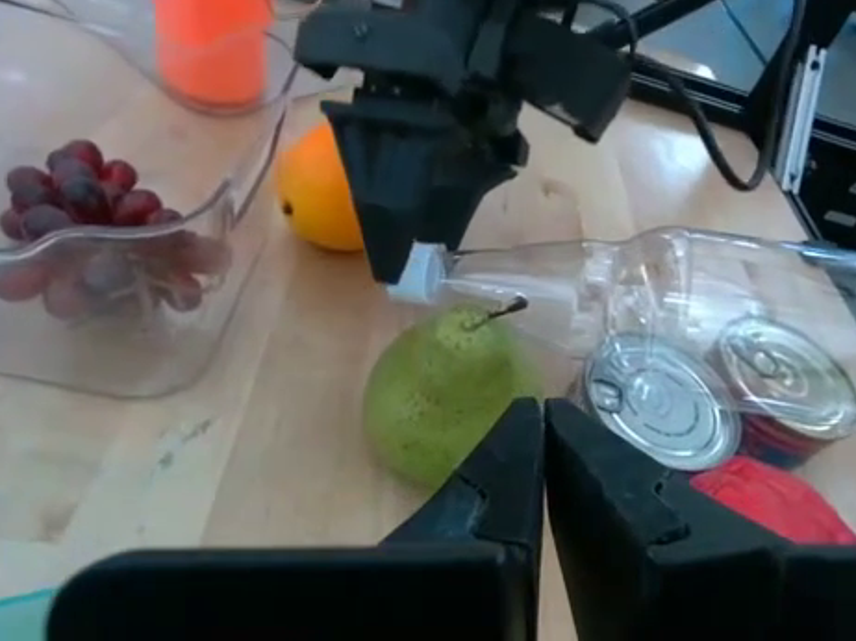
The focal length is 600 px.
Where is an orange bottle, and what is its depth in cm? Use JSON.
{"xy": [212, 4], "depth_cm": 36.9}
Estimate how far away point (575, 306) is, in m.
0.28
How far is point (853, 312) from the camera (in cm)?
27.5
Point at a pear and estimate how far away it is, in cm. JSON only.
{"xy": [451, 373], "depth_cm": 24.3}
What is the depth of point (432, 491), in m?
0.27
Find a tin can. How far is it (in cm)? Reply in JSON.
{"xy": [649, 388], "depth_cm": 29.7}
